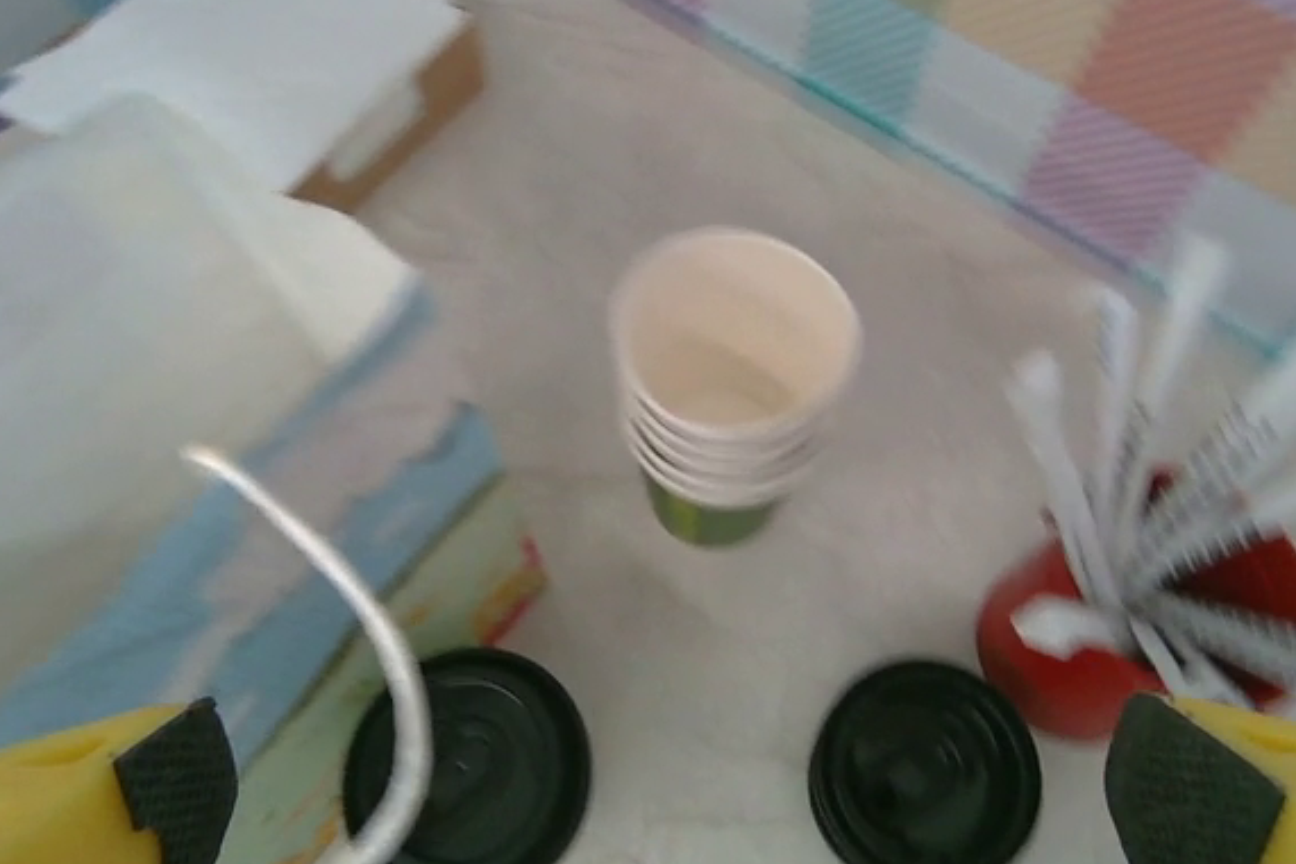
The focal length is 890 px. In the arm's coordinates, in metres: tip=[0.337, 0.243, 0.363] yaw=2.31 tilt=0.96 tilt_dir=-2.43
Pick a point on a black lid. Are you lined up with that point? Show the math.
Black lid: at (924, 760)
Spot straight below the gripper: (638, 862)
Offset right in the picture ≈ 0.120 m
Offset up in the picture ≈ 0.037 m
Picture right, in the arm's axes = (cos(yaw), sin(yaw)) = (cos(2.31), sin(2.31)) = (-0.674, 0.739)
Picture up, in the arm's axes = (-sin(yaw), cos(yaw)) = (-0.739, -0.674)
Move = offset right × picture right + offset up × picture up = 0.120 × (-0.674, 0.739) + 0.037 × (-0.739, -0.674) = (-0.108, 0.064) m
Goal = tip + move = (0.337, 0.243) + (-0.108, 0.064) = (0.229, 0.307) m
Length of the move = √((-0.108)² + 0.064²) = 0.126 m
Lined up (within 0.02 m)? 0.126 ≥ 0.02, so no
